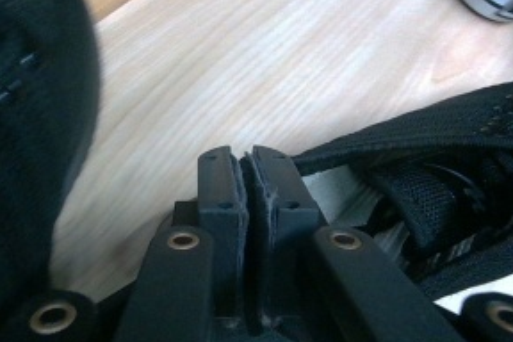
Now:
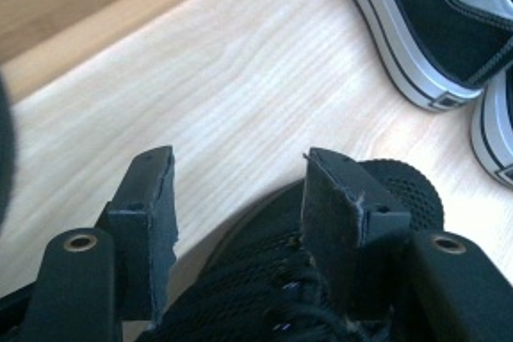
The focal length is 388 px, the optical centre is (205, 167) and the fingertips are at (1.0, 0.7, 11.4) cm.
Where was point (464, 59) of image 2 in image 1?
out of view
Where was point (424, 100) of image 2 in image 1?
[492, 9]
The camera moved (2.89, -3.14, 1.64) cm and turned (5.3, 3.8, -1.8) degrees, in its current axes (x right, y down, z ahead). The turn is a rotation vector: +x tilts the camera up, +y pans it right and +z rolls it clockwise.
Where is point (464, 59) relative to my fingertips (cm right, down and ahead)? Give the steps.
Same point in image 1: out of view, so can't triangulate
Estimated depth: about 26.0 cm
Right of the camera: about 17.6 cm
Down from the camera: about -7.3 cm
Offset = (right, down, depth) - fingertips = (17.6, -7.3, 26.0) - (1.0, 0.7, 11.4) = (16.6, -8.0, 14.6) cm
Between the fingers? no
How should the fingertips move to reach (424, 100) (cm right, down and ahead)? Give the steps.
Same point in image 1: (492, 9)
Lens distortion: small
Without the rotation = (492, 9) rotated by (-5.3, -3.8, 1.8) degrees = (450, 63)
Parallax in y = 63 - 100 = -37 px
Pixels from centre = 63 - 167 = -104 px
Depth = (focal length * move down - pixels from centre * move ahead) / parallax = (388 * (-3.14) - (-104) * 1.64) / (-37) = (-1218.32 - (-170.56)) / (-37) = -1047.76 / (-37) = 28.3 cm
Right of the camera: about 16.1 cm
Down from the camera: about -5.0 cm
Offset = (right, down, depth) - fingertips = (16.1, -5.0, 28.3) - (1.0, 0.7, 11.4) = (15.1, -5.7, 16.9) cm
Between the fingers? no
